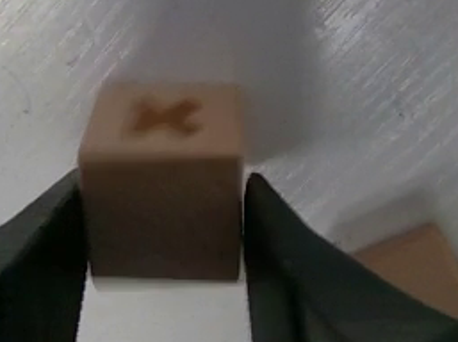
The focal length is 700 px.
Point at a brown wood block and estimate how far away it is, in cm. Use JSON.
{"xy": [161, 152], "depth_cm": 12.5}
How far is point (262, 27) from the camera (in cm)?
14.4
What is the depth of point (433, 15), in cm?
14.1
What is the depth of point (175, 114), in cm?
13.8
